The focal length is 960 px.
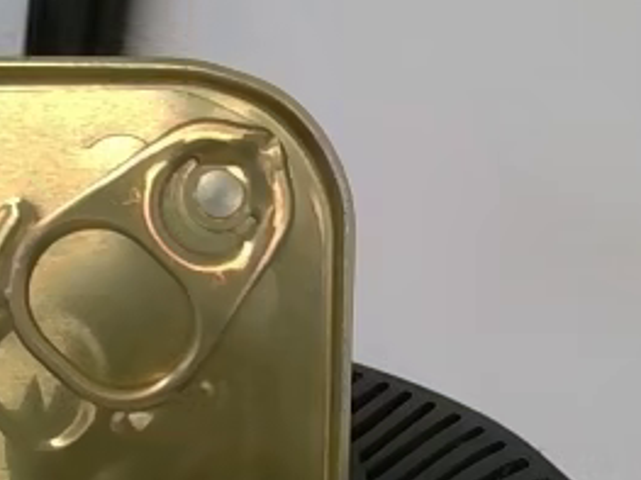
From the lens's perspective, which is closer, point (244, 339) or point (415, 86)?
point (244, 339)

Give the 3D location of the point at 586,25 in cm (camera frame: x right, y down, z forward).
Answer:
(9.0, -7.2, 35.8)

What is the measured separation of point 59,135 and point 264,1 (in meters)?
0.40

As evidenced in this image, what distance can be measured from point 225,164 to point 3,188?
20 millimetres

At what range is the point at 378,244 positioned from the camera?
440 mm

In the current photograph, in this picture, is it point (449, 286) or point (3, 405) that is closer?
point (3, 405)

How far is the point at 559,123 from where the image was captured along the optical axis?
36.9cm

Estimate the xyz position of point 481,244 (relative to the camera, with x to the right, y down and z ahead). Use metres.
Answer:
(0.063, 0.003, 0.400)

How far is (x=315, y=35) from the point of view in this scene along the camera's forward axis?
1.491ft

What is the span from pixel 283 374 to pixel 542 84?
30.3 cm

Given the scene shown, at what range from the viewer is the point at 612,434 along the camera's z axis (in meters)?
0.37

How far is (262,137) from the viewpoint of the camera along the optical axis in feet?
0.29

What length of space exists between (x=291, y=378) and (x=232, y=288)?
0.01m

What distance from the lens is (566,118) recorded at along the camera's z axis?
14.43 inches

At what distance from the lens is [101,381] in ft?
0.28

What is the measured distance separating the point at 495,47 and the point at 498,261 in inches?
3.21

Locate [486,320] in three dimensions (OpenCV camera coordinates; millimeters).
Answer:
(66, 34, 402)

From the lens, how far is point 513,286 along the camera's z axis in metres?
0.39

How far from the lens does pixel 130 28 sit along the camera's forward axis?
1.846 ft

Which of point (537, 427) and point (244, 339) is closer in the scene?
point (244, 339)

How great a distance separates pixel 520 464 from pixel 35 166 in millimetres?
55
